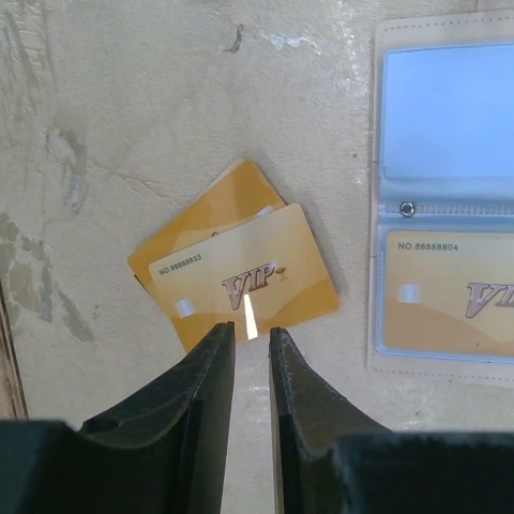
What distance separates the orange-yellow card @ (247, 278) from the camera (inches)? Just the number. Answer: 8.8
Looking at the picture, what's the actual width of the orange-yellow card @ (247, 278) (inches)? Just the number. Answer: 2.1
